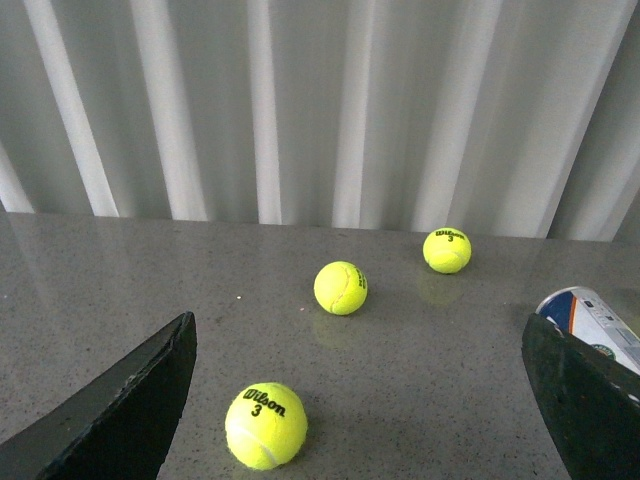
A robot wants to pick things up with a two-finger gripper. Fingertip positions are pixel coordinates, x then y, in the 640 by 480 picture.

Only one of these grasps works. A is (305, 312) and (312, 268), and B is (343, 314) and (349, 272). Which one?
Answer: B

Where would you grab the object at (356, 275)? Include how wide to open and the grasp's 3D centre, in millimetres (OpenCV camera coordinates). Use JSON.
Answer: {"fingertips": [[309, 281], [374, 295]], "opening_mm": 82, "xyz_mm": [27, 53, 502]}

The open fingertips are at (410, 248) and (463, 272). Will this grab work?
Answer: No

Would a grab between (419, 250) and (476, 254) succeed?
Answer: Yes

